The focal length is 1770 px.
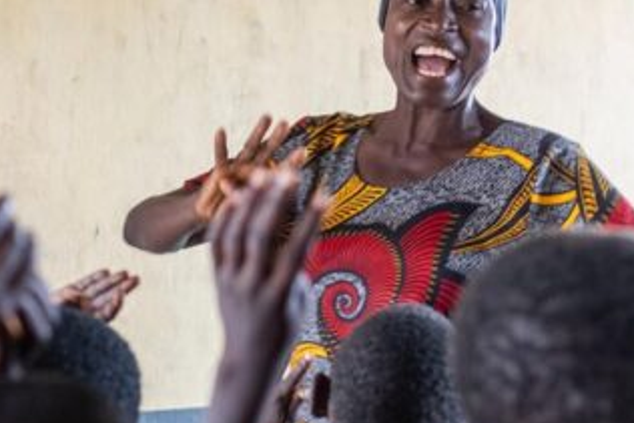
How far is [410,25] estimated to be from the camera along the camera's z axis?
9.43 ft

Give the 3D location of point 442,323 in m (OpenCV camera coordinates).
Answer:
(0.15, 0.13, 2.05)

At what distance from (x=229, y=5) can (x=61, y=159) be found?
68cm

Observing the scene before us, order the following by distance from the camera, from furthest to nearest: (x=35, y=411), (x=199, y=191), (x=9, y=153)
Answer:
(x=9, y=153) > (x=199, y=191) > (x=35, y=411)

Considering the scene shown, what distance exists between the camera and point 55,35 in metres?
4.94

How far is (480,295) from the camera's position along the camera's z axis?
4.08ft

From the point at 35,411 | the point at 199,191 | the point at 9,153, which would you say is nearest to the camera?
the point at 35,411

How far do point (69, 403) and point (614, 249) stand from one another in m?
0.39

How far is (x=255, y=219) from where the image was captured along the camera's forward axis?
123 cm

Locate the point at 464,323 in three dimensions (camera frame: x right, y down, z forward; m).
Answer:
(0.10, 0.08, 1.25)

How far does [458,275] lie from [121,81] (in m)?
2.59

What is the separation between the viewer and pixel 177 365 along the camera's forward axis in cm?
517

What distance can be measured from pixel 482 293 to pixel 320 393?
2.65 ft

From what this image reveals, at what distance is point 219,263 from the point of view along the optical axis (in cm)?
126

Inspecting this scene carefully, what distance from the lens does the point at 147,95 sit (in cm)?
508

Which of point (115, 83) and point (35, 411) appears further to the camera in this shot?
point (115, 83)

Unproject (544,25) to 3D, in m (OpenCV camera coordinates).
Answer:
(0.73, -0.60, 5.64)

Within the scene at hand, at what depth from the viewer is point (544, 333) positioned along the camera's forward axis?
1.19 m

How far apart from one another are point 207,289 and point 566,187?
8.47 feet

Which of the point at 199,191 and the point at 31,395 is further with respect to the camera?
the point at 199,191

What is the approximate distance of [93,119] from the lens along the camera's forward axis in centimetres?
500

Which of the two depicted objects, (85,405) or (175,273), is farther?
(175,273)

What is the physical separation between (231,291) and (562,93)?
4552 mm
